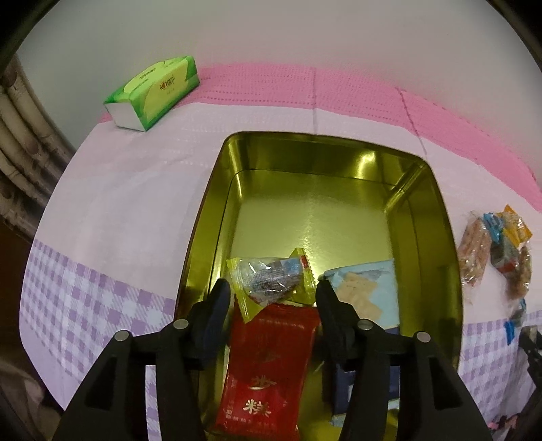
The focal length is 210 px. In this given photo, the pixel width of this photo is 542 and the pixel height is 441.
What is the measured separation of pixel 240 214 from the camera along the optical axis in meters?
0.166

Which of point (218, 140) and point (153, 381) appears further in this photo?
point (218, 140)

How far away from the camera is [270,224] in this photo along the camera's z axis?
0.163m

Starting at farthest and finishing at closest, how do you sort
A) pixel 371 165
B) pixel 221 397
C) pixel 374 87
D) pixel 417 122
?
pixel 374 87
pixel 417 122
pixel 371 165
pixel 221 397

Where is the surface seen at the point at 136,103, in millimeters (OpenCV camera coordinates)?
(-170, -159, 186)

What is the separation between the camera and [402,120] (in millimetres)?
228

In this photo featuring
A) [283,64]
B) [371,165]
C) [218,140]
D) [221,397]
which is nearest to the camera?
[221,397]

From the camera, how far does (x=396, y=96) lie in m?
0.254

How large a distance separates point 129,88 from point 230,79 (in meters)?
0.161

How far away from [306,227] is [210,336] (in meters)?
0.111

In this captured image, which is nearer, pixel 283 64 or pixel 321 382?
pixel 321 382

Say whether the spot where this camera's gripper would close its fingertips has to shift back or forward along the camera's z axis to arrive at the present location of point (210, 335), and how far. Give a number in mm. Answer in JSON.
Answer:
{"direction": "back", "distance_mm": 56}

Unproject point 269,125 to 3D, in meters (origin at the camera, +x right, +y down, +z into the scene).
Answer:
(-0.002, -0.117, 0.215)

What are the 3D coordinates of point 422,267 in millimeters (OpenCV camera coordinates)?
(128, 32, 142)

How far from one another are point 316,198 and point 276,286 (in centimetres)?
8.5

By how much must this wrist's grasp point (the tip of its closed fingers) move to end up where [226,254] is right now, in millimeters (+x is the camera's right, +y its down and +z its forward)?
(-33, -16, 21)

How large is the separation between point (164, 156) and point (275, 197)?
137 millimetres

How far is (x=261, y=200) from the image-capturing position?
0.562 ft

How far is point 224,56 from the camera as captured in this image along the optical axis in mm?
279

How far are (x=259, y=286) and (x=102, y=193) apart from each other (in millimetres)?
217

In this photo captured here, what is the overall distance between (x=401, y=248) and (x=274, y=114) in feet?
0.655

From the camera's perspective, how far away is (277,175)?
18.1cm

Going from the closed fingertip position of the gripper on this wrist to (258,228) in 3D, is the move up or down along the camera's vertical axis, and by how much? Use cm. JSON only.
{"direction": "up", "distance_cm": 3.5}

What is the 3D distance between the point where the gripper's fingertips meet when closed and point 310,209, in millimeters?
70

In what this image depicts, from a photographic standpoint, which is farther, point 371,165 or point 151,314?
point 371,165

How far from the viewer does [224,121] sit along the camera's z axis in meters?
0.220

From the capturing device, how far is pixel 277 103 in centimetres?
23.4
